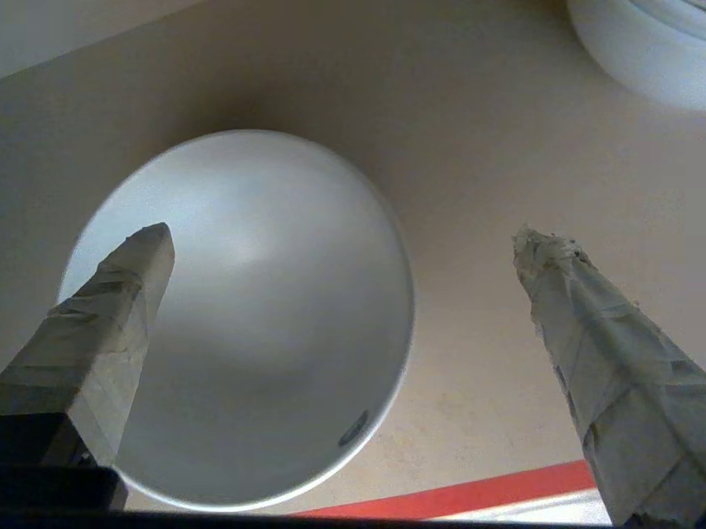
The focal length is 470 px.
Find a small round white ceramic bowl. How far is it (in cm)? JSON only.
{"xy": [272, 309], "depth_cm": 19.4}
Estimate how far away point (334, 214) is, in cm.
17.1
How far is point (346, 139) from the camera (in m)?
0.23
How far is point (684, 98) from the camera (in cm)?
17.0
